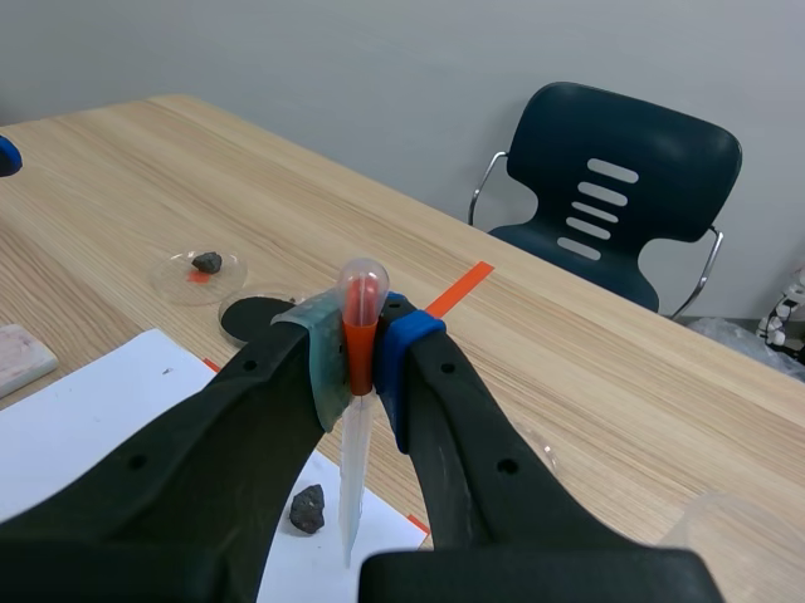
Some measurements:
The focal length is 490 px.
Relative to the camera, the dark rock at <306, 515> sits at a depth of 12.6 in.
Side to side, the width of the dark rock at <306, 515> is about 0.8 in.
